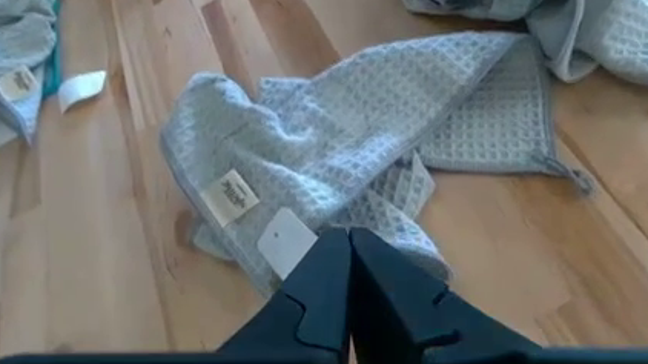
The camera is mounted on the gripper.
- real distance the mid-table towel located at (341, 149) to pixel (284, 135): 3.5 cm
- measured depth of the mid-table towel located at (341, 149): 29.7 cm
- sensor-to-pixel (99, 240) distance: 36.4 cm
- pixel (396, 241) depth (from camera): 26.5 cm
